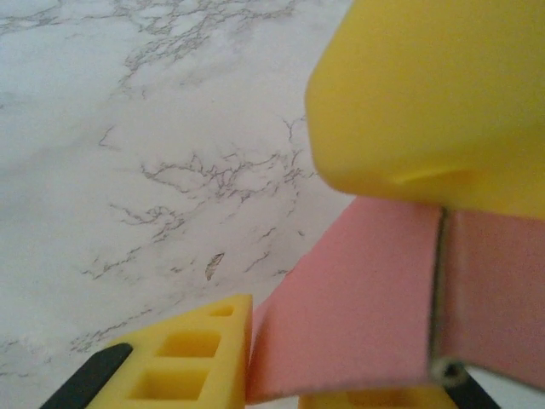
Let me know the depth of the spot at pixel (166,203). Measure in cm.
approximately 16.5 cm
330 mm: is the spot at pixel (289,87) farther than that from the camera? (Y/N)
N
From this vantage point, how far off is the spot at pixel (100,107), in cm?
approximately 18.3 cm
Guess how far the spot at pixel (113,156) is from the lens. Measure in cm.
approximately 17.0 cm
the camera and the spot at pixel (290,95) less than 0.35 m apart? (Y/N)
Y
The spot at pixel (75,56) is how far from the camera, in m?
approximately 0.196 m
